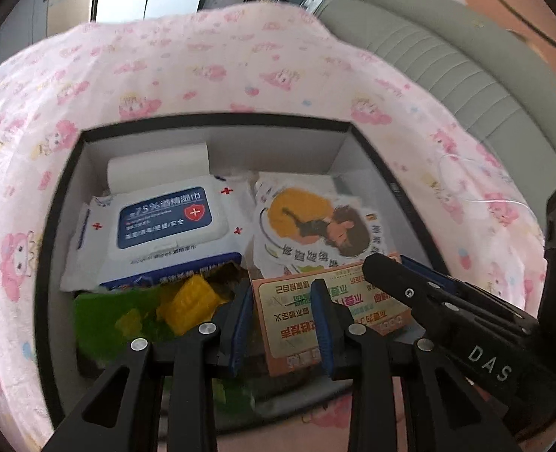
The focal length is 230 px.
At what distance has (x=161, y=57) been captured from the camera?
1.346ft

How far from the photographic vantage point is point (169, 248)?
0.141 meters

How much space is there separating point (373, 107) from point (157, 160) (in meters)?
0.403

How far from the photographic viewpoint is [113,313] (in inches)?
3.29

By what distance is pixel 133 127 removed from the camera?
16.7 cm

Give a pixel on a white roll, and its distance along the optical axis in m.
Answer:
[159,166], 0.180 m

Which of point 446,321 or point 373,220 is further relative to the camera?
point 373,220

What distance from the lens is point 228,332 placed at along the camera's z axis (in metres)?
0.077

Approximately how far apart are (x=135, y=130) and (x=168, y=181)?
0.203 ft

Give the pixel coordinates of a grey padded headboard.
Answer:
[470,69]

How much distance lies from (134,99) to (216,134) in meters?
0.259

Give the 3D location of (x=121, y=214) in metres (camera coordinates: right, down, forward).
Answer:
(-0.125, -0.010, 0.154)

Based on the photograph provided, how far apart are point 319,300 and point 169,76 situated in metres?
0.501

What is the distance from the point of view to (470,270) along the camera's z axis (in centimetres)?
23.5

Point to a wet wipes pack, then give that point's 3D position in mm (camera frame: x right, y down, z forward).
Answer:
(162,226), at (-82, 1, 150)

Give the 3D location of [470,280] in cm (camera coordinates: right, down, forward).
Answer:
(26.2, 7.4, 22.5)

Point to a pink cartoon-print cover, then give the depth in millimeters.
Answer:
[208, 65], 423 millimeters

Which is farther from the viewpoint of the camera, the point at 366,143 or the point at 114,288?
the point at 366,143

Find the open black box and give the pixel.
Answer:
[208, 123]

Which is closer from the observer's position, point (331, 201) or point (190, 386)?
point (190, 386)

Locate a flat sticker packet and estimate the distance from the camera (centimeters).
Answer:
(312,236), 14.5 centimeters

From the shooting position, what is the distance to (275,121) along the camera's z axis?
0.217 meters

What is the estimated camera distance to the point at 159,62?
0.391m
